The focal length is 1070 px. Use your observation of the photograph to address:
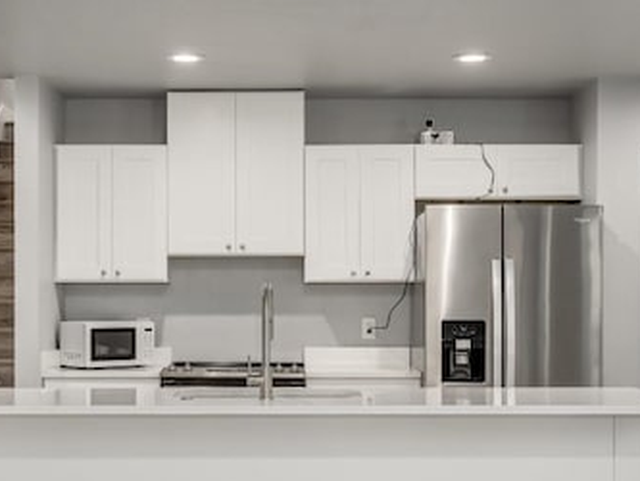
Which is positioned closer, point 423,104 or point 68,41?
point 68,41

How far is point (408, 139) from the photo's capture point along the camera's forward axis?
609cm

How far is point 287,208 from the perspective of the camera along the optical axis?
18.6 feet

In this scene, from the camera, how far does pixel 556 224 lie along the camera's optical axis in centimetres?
529

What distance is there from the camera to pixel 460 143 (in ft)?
20.0

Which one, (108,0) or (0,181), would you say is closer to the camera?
(108,0)

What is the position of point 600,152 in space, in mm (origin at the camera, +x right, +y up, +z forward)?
(1429, 444, 5460)

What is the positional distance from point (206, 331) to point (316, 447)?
2444 mm

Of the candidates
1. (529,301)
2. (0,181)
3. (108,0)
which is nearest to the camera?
(108,0)

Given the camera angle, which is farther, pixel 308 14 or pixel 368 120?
pixel 368 120

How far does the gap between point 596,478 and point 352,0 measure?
195 cm

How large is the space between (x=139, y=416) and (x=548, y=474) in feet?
4.67

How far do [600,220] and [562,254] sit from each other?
261mm

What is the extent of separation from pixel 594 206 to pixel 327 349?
5.52 ft

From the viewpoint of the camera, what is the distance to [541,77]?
5.53 meters

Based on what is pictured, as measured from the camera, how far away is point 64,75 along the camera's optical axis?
548 centimetres

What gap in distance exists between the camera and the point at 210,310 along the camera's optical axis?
19.8 feet

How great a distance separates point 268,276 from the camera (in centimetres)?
605

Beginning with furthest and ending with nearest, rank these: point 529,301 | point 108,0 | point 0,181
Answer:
1. point 0,181
2. point 529,301
3. point 108,0

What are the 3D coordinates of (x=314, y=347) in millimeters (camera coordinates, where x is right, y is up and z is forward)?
(-33, -606, 6026)

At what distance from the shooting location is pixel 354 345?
6039 mm

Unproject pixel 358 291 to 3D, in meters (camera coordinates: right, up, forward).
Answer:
(0.22, -0.29, 6.05)

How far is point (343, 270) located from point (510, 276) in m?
0.93
